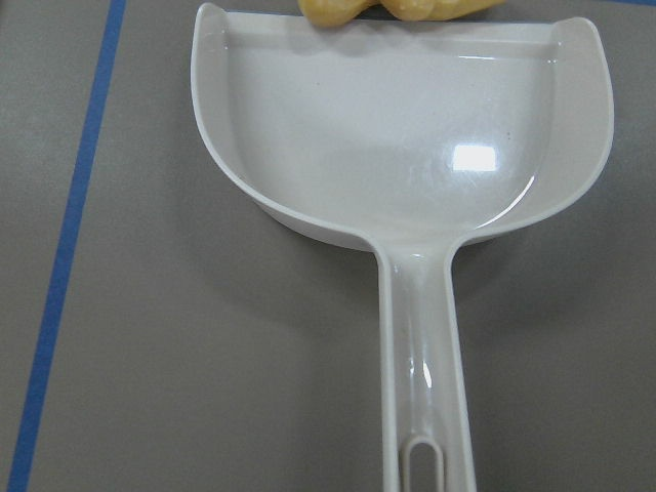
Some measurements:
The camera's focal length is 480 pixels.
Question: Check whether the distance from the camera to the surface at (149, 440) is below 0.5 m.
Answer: yes

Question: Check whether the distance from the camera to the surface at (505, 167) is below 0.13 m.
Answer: no

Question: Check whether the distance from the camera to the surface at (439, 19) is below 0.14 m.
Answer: no

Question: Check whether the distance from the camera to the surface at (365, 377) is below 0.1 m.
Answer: no

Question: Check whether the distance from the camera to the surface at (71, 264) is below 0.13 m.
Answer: no

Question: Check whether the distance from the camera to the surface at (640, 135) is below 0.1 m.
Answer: no

